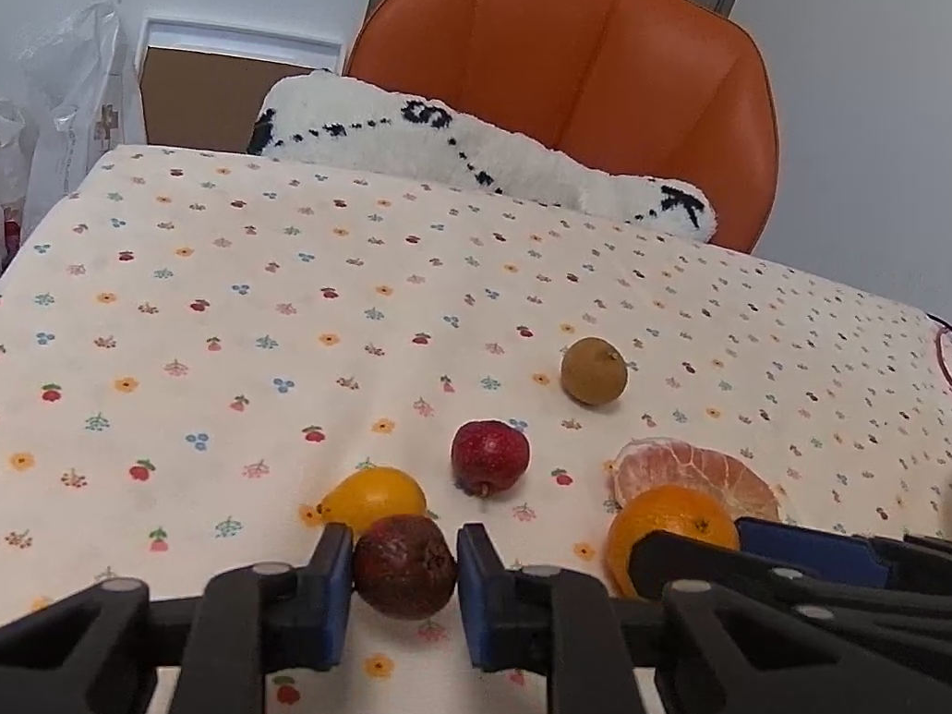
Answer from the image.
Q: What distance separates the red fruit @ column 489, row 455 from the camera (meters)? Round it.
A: Approximately 0.21 m
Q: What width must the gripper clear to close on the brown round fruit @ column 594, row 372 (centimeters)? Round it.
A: Approximately 3 cm
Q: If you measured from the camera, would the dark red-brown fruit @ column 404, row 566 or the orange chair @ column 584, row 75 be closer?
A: The dark red-brown fruit
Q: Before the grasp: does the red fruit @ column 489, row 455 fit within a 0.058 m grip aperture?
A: Yes
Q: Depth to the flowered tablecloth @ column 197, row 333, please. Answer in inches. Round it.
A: Approximately 10 in
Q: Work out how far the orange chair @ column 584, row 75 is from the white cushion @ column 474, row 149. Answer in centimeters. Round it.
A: Approximately 19 cm
